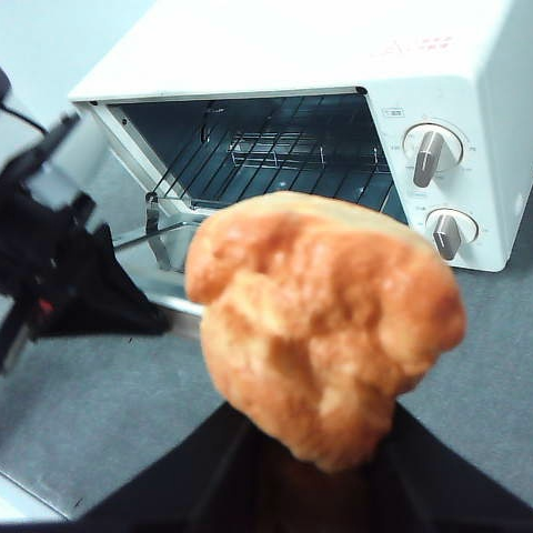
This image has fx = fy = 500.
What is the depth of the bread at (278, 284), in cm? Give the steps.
Actual size ~ 4.6 cm
Endpoints: (203, 224), (410, 389)
Apparent size = sqrt((410 - 203)**2 + (389 - 224)**2) = 265 px
Depth = focal length * actual size / apparent size = 500 * 4.6 / 265 = 8.7 cm
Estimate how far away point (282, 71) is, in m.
0.330
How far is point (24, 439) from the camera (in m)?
0.502
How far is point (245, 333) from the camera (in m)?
0.081
